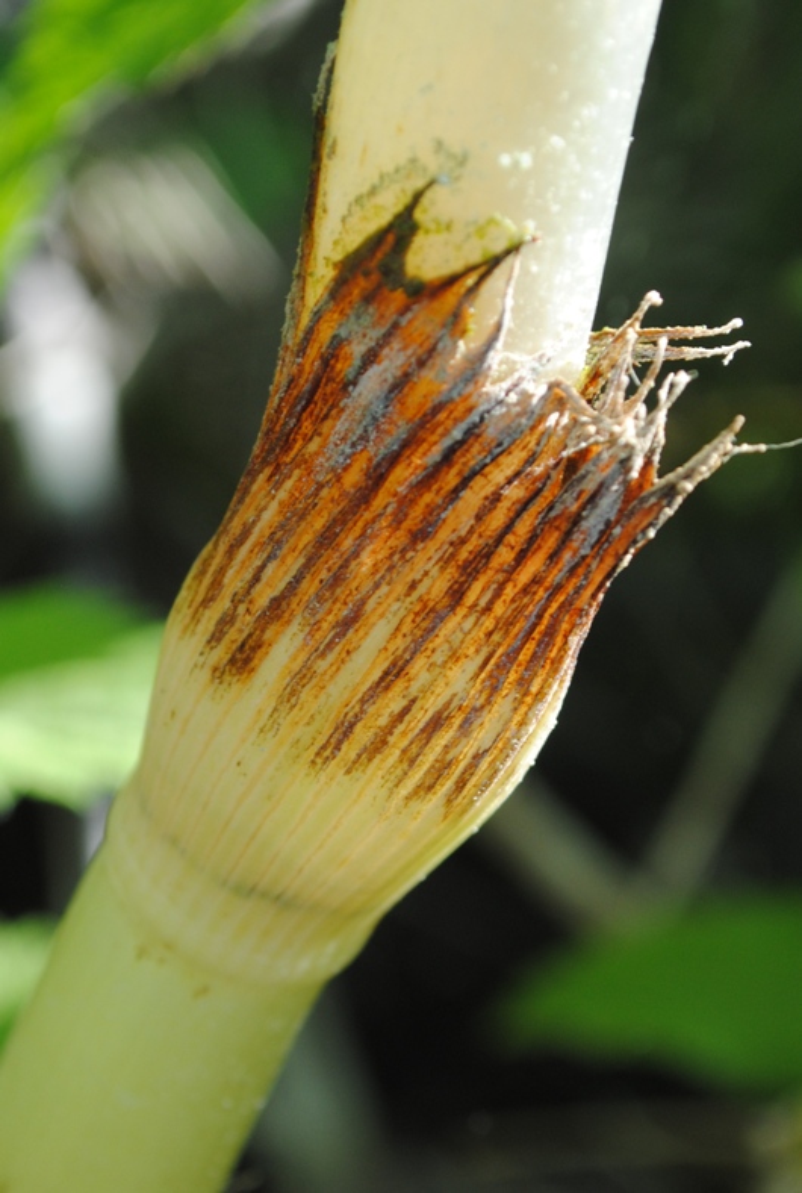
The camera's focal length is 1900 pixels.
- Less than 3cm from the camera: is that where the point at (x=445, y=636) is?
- no
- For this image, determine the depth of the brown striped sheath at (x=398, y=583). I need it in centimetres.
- 6cm
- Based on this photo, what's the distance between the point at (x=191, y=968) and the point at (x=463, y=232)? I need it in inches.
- 1in
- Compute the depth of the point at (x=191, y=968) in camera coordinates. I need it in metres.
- 0.07m
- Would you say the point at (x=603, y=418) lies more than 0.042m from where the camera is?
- yes
